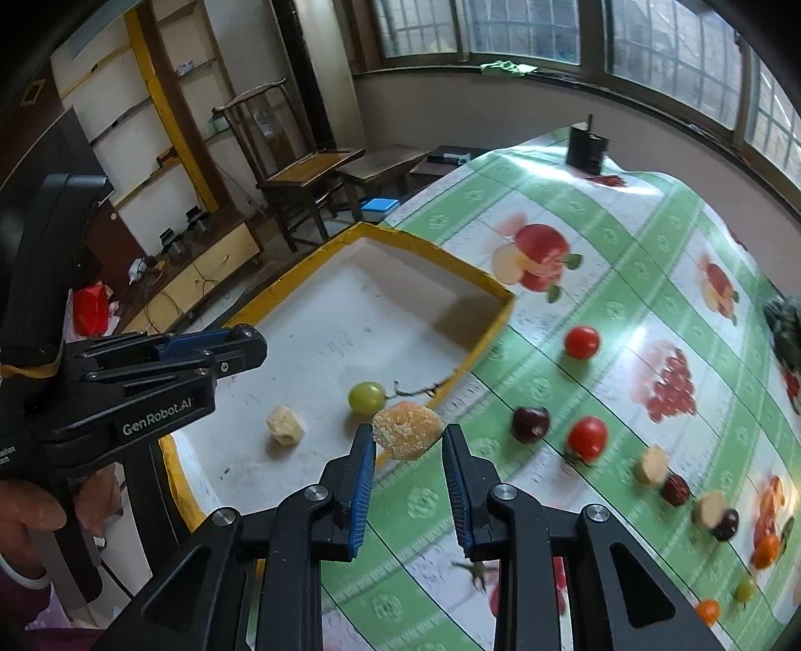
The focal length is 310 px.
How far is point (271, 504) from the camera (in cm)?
20.6
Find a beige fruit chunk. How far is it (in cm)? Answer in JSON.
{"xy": [652, 464], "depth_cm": 16.2}
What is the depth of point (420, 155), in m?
1.134
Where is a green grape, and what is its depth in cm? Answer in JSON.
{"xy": [368, 396], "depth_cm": 21.8}
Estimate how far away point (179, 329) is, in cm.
143.3
